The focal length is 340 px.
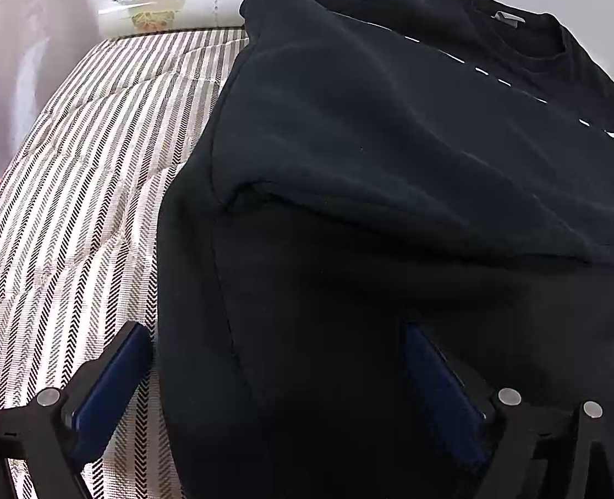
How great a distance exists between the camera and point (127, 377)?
9.0 cm

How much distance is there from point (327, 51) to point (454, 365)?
161mm

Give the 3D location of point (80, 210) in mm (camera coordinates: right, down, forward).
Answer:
(-108, -17, 138)

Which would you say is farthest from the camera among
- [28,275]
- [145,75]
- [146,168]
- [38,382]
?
[145,75]

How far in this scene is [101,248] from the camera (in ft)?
0.42

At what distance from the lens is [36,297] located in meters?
0.11

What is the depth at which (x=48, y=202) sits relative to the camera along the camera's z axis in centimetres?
13.8

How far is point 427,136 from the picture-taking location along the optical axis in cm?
14.9

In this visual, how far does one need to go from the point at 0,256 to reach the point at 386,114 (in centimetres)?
20.2

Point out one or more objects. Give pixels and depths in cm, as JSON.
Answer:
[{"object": "striped mattress", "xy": [75, 181], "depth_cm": 14.8}]

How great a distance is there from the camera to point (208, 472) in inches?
3.33

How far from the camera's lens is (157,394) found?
0.10 meters

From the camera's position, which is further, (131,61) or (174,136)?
(131,61)

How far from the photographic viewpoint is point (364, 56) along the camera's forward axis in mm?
164

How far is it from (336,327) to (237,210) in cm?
5.8

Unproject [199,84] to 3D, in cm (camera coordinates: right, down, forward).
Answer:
(-7.1, -11.1, 20.4)

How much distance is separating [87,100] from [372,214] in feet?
0.69

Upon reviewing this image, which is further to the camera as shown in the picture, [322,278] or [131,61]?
[131,61]
